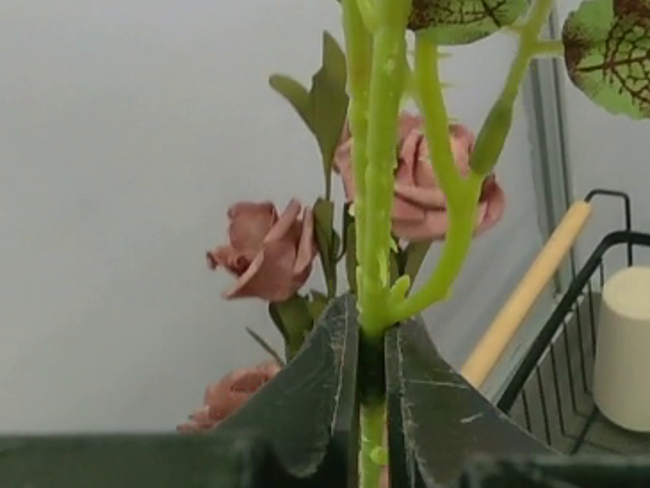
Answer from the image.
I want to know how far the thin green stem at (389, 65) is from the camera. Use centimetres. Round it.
9 centimetres

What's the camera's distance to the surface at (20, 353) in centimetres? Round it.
36 centimetres

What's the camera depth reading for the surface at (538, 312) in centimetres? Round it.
61 centimetres

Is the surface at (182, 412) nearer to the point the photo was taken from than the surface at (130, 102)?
no

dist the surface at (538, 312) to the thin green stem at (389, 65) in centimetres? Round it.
56 centimetres

